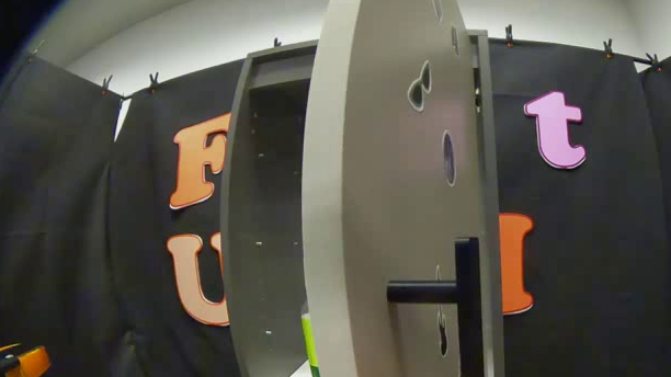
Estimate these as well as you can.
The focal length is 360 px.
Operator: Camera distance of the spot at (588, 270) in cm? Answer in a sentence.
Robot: The camera is 35.0 cm from the spot at (588, 270).
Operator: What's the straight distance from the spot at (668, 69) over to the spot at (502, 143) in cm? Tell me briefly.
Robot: Around 35.0 cm.
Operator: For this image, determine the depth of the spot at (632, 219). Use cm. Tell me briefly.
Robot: 34.9 cm, roughly.
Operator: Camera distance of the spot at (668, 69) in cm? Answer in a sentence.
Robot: It's 35.6 cm away.
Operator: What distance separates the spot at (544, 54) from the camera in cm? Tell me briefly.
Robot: Approximately 43.7 cm.
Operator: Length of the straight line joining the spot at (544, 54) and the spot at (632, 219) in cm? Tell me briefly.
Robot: Just about 31.5 cm.
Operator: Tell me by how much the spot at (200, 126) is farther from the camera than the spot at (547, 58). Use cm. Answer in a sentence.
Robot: The spot at (200, 126) is farther by 23.0 cm.
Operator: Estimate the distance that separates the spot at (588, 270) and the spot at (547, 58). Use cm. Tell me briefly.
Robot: 36.4 cm or so.
